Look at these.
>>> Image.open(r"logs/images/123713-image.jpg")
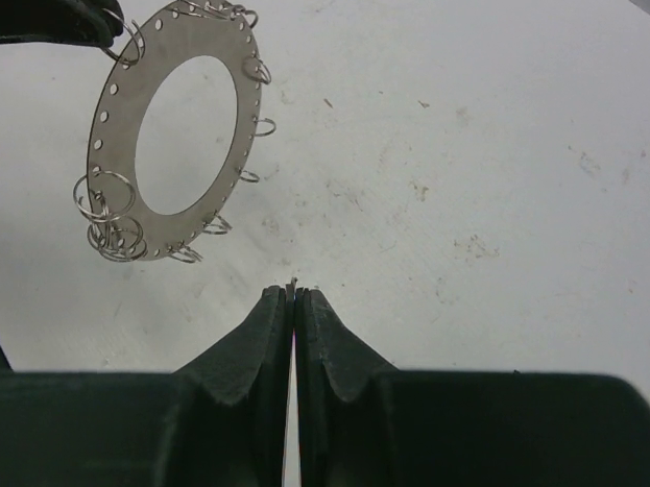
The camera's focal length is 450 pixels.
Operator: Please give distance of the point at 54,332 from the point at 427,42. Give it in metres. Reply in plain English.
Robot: I get 0.441 metres.
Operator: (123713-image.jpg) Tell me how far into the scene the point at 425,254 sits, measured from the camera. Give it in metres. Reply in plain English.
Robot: About 0.381 metres from the camera.
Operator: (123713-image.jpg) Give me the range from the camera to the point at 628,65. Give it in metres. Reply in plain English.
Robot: 0.476 metres from the camera.
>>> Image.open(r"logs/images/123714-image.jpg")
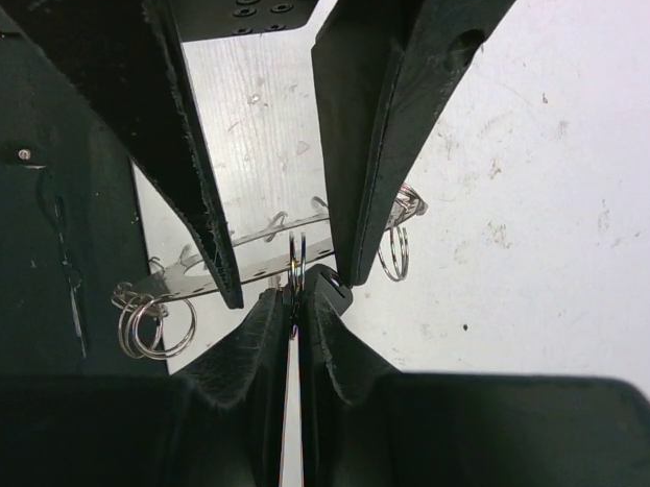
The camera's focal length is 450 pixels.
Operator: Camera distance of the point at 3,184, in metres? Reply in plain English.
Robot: Maybe 0.332 metres.
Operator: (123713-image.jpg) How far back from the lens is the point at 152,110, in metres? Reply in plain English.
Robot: The depth is 0.423 metres.
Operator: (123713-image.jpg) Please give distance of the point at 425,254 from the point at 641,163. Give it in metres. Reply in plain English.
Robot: That's roughly 0.231 metres.
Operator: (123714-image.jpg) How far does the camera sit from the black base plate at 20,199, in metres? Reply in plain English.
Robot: Roughly 0.337 metres from the viewpoint.
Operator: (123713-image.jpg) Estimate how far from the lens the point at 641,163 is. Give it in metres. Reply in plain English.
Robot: Roughly 0.429 metres from the viewpoint.
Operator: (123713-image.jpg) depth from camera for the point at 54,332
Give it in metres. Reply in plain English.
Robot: The camera is 0.338 metres from the point at 54,332.
